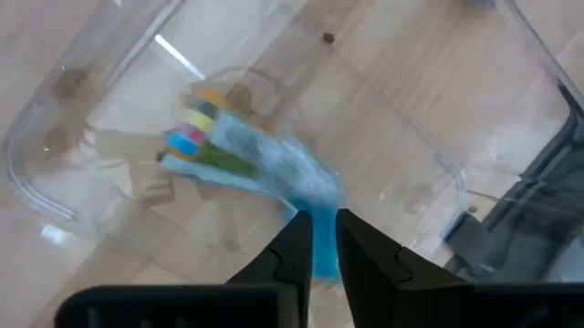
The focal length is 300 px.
Checking: how far is the spot at (278, 208) from the spot at (78, 16)? I need it in cm.
12.8
Where along the depth axis is the spot at (117, 25), counting from the camera? I need it in cm.
12.9
how far behind the spot at (78, 16), depth-wise, is the spot at (367, 184)? I need it in cm.
5.3
Give me the range from the camera to the spot at (69, 95). I need it in cm.
13.0
the spot at (71, 70) or the spot at (278, 208) nearer to camera
spot at (71, 70)
Please report the distance between the lens and the spot at (553, 47). I need it in cm.
18.9
Straight-line distance, the spot at (117, 25) to the spot at (367, 184)? I need it in cm.
15.0
